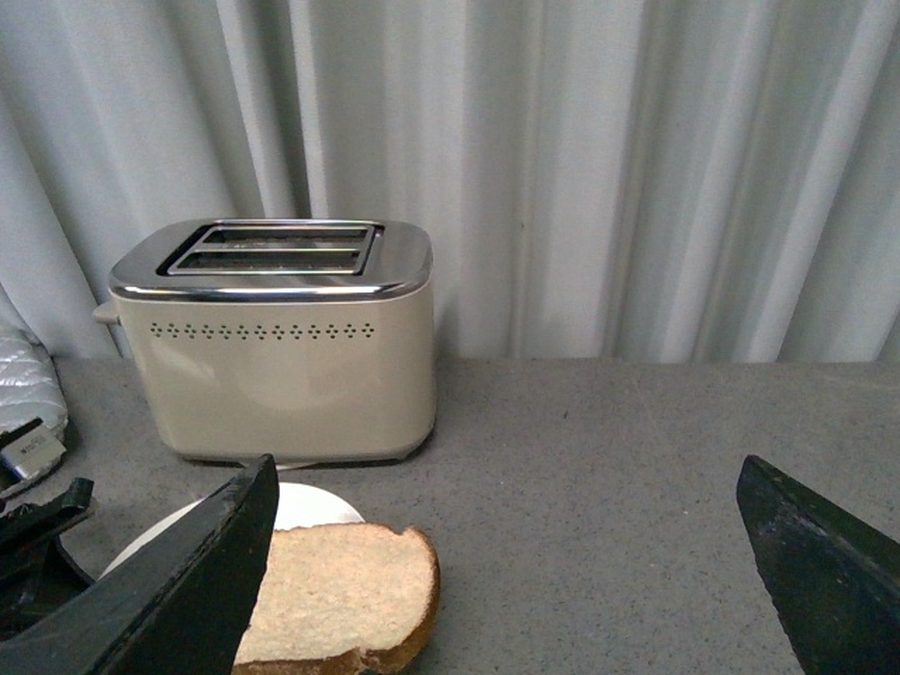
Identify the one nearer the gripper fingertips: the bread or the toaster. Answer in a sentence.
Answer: It's the bread.
